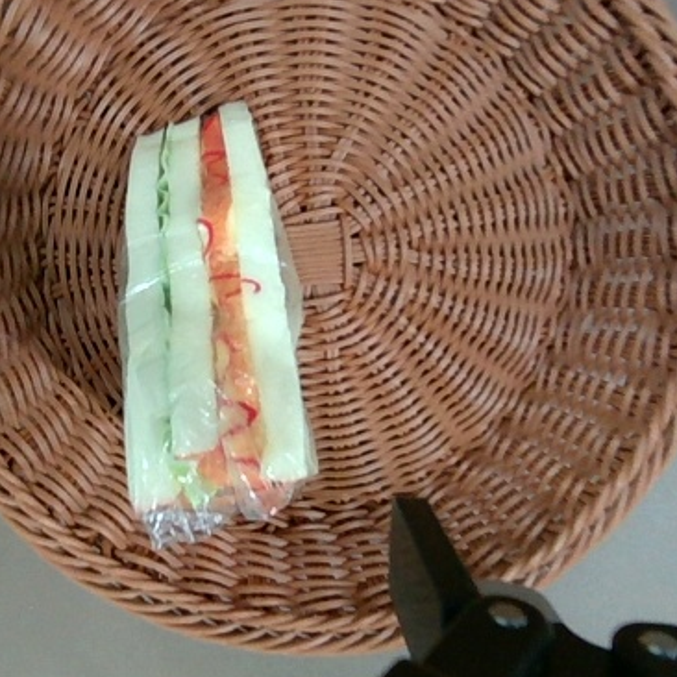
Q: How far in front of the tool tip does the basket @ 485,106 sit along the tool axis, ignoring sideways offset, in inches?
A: 5.4 in.
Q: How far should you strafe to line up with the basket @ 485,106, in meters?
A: Right 0.111 m.
